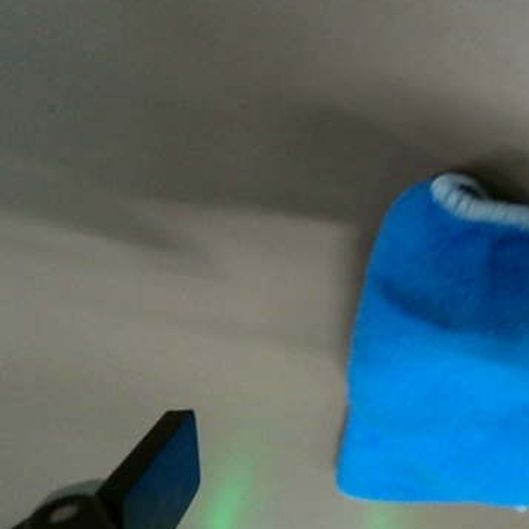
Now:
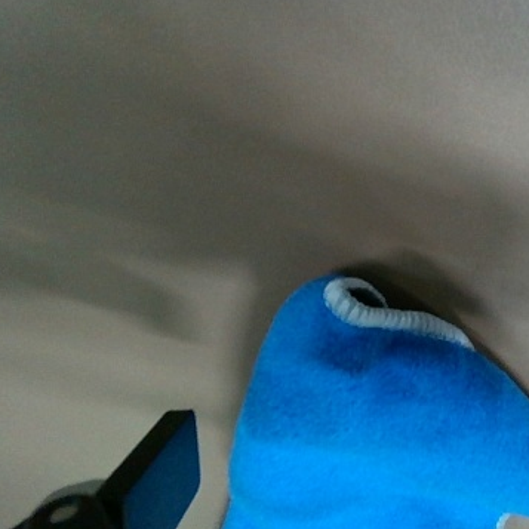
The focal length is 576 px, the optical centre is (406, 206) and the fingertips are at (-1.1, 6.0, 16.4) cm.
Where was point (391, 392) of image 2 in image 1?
[502, 286]
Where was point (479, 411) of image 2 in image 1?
out of view
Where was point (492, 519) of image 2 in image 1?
out of view
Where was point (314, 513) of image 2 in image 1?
[431, 417]
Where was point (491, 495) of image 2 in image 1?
out of view
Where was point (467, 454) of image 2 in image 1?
out of view
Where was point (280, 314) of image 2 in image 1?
[388, 218]
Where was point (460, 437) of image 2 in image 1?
out of view
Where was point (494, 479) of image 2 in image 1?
out of view
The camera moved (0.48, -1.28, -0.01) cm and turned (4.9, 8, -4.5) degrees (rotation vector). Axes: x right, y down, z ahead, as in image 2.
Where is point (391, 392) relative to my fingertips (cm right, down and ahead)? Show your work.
Same point in image 1: (502, 286)
Lens distortion: small
Corrected for the turn = (502, 286) rotated by (-4.9, -8, 4.5) degrees = (413, 340)
Disparity in y = 340 - 392 = -52 px
Pixels from centre = 340 - 206 = 134 px
Depth = (focal length * move down - pixels from centre * move ahead) / disparity = (576 * (-1.28) - 134 * (-0.01)) / (-52) = (-737.28 - (-1.34)) / (-52) = -735.94 / (-52) = 14.2 cm
Right of the camera = (x - centre x) * depth / focal length = (391 - 406) * 14.2 / 576 = -0.4 cm
Down from the camera = (y - centre y) * depth / focal length = (392 - 206) * 14.2 / 576 = 4.6 cm
Offset = (right, down, depth) - fingertips = (-0.4, 4.6, 14.2) - (-1.1, 6.0, 16.4) = (0.7, -1.4, -2.2) cm
If I closed now, would that point be between the fingertips? maybe
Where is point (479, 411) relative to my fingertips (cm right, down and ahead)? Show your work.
Same point in image 1: out of view, so can't triangulate
Estimated depth ~ 15.7 cm
Right of the camera = (x - centre x) * depth / focal length = (479 - 406) * 15.7 / 576 = 2.0 cm
Down from the camera = (y - centre y) * depth / focal length = (411 - 206) * 15.7 / 576 = 5.6 cm
Offset = (right, down, depth) - fingertips = (2.0, 5.6, 15.7) - (-1.1, 6.0, 16.4) = (3.1, -0.4, -0.7) cm
If I closed now, would that point be between the fingertips? maybe
